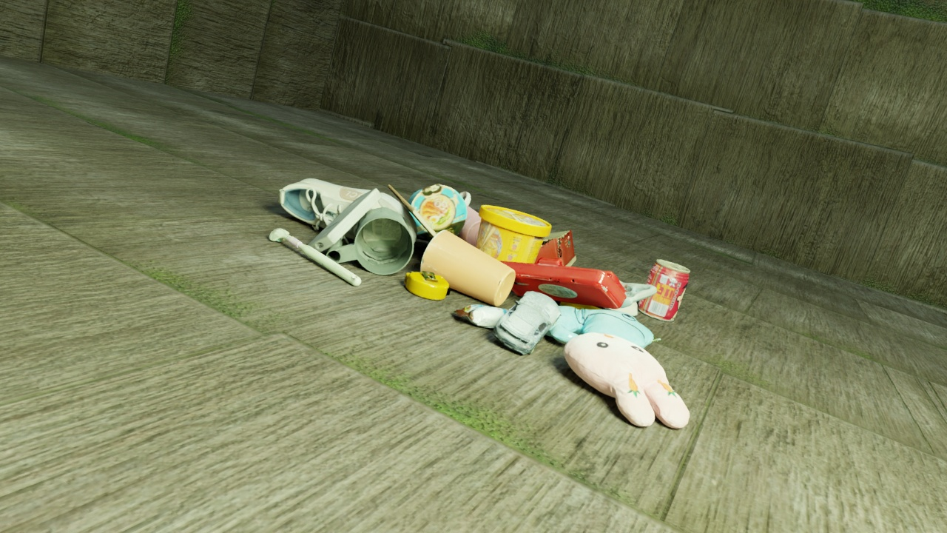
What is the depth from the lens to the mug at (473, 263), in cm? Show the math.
Edge pixels: (426, 246), (508, 294)
Actual span across the view ≈ 13.8 cm
Apparent span = √((508 - 426)² + (294 - 246)²) = 95 px
Focal length ≈ 680 px
Distance from the camera = focal length × actual span / apparent span = 680 × 13.8 / 95 = 98.8 cm
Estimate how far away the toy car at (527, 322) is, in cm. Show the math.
Edge pixels: (547, 296), (505, 346)
Actual span across the view ≈ 8.1 cm
Apparent span = √((547 - 505)² + (346 - 296)²) = 65 px
Distance from the camera = focal length × actual span / apparent span = 680 × 8.1 / 65 = 84.7 cm
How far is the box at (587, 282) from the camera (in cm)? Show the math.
Edge pixels: (515, 276), (654, 294)
Actual span across the view ≈ 20.4 cm
Apparent span = √((654 - 515)² + (294 - 276)²) = 140 px
Distance from the camera = focal length × actual span / apparent span = 680 × 20.4 / 140 = 99.1 cm
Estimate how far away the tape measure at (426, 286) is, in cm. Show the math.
Edge pixels: (404, 278), (447, 291)
Actual span across the view ≈ 6.2 cm
Apparent span = √((447 - 404)² + (291 - 278)²) = 45 px
Distance from the camera = focal length × actual span / apparent span = 680 × 6.2 / 45 = 93.7 cm
